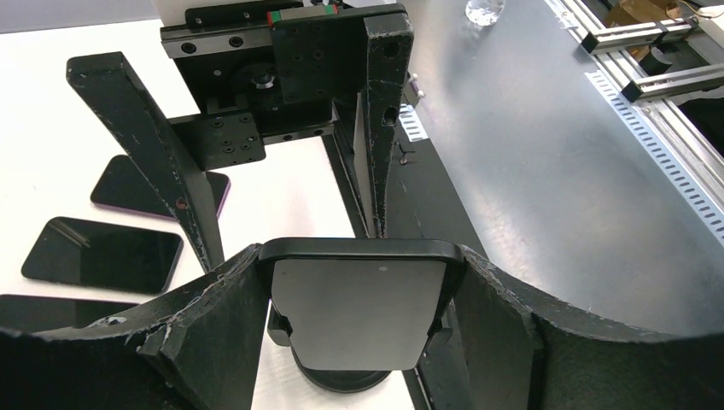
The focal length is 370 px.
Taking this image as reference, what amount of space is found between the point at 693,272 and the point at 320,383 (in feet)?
1.632

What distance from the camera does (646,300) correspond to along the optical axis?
454mm

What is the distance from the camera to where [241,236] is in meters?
0.429

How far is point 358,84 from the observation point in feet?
0.636

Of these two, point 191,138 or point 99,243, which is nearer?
point 191,138

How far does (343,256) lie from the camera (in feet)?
0.390

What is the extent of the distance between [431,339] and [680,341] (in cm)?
13.3

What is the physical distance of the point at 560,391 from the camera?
0.065 metres

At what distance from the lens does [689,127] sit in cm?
60.6

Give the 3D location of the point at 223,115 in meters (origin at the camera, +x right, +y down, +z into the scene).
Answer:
(-0.075, -0.049, 0.193)

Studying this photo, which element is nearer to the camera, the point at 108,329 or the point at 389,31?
the point at 108,329

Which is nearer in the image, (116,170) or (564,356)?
(564,356)

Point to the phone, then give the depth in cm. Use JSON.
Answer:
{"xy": [359, 320], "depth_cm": 15.2}

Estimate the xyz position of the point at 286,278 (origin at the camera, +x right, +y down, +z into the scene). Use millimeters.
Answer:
(-28, 24, 128)

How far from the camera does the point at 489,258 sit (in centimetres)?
45.4

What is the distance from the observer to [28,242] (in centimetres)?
39.7

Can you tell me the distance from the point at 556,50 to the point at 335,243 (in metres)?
0.708

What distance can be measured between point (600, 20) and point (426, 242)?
825 mm
